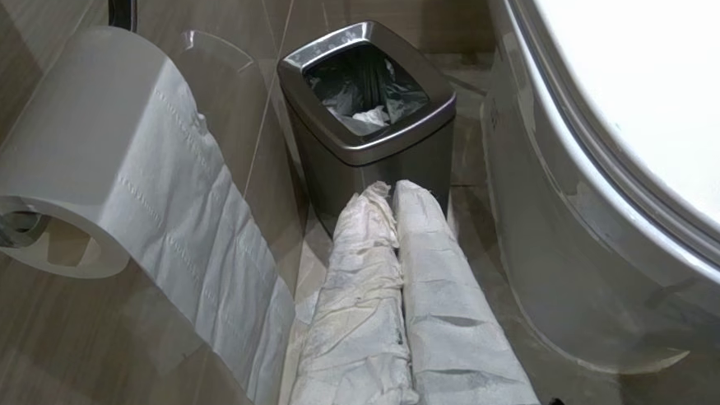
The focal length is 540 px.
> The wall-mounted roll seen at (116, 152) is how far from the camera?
About 0.224 m
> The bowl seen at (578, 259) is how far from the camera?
About 0.540 m
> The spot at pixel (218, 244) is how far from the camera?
About 0.317 m
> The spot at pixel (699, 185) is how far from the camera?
About 0.371 m
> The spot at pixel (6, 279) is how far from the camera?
About 0.271 m
